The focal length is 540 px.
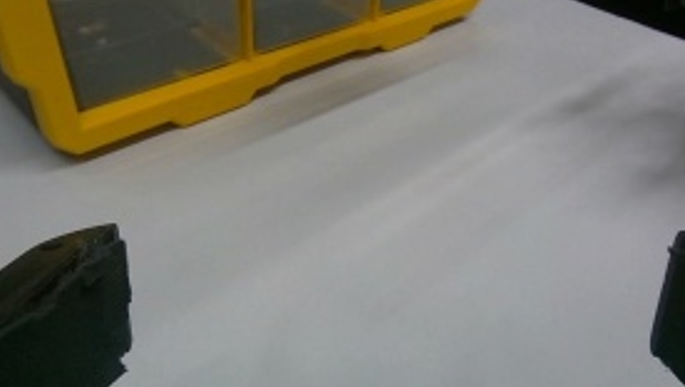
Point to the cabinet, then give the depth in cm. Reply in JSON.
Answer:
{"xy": [224, 16], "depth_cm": 34.1}

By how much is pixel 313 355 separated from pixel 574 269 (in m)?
0.149

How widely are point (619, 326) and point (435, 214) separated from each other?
0.109 metres

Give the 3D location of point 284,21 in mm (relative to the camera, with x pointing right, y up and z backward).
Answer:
(-40, 118, -377)

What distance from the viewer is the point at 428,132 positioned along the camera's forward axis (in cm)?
36.8

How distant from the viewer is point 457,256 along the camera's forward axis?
28.2 cm

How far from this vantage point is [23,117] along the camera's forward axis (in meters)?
0.338

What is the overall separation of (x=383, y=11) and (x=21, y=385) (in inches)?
16.54

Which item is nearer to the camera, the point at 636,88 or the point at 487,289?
the point at 487,289

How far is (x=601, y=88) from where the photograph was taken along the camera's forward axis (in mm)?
440

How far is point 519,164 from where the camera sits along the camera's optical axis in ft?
1.149

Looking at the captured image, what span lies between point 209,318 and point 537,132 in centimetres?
26.2

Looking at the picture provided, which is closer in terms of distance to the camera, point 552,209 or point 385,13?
point 552,209

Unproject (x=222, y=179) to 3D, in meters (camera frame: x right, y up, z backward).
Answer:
(-0.069, 0.008, -0.311)

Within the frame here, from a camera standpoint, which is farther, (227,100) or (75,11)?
(227,100)

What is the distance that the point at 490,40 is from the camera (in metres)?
0.487

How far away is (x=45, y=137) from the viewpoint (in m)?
0.294

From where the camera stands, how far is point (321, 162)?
332mm
